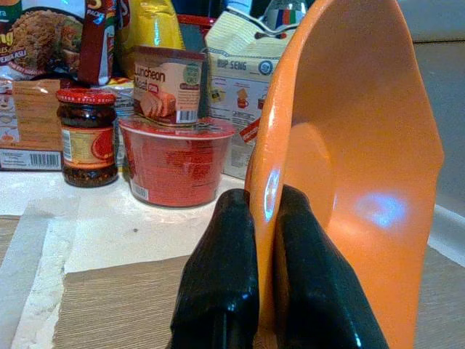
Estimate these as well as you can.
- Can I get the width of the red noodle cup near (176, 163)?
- 10.2 centimetres
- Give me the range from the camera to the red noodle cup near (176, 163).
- 29.7 centimetres
